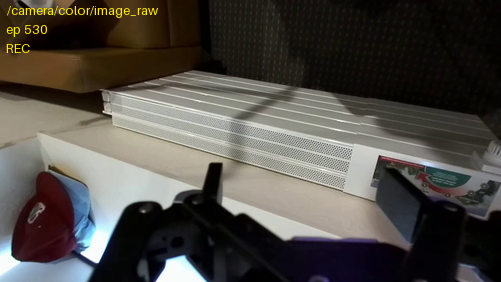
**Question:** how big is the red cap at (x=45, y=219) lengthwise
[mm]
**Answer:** 227

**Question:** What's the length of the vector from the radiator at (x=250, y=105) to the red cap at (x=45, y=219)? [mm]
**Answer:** 606

